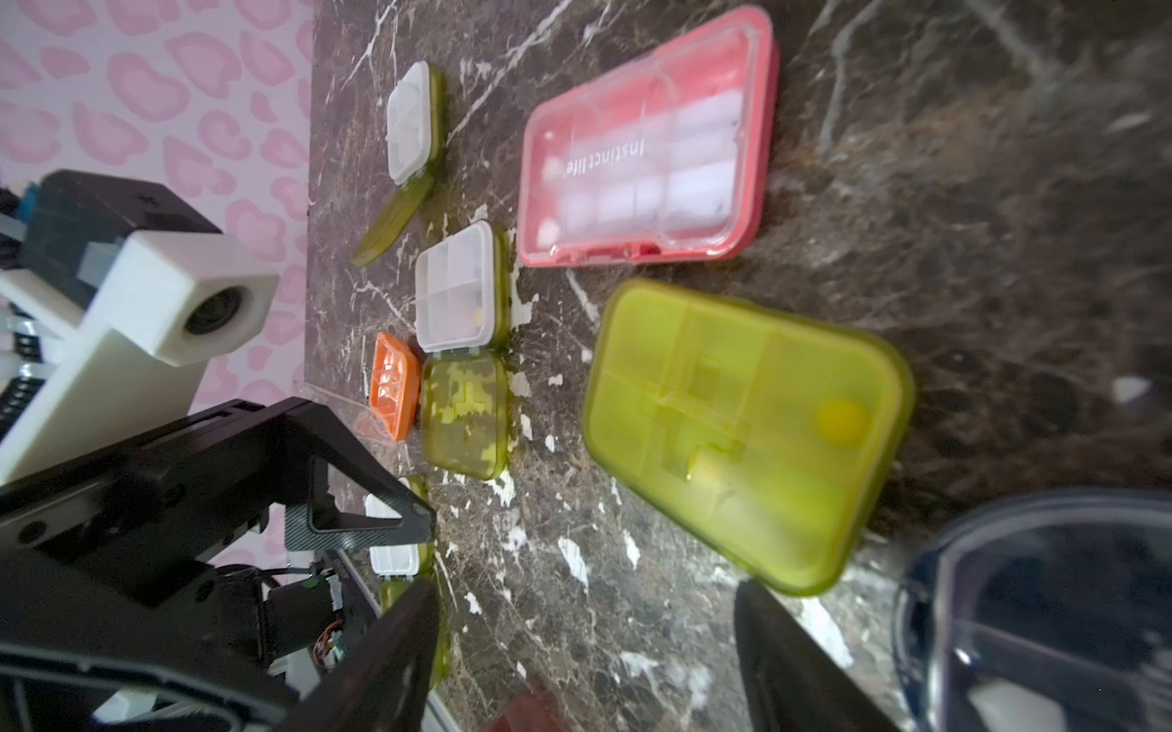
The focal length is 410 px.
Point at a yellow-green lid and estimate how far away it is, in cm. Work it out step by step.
Location: (751, 407)
Edge pixels: (586, 402), (883, 477)
Size in pixels = √((883 − 586)² + (477 − 402)²) = 306 px
Physical size ≈ 9.6 cm
Depth = focal length × physical size / size in pixels = 410 × 9.6 / 306 = 12.9 cm
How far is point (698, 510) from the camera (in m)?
0.129
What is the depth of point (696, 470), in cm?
12.9
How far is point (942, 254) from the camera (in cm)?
10.4
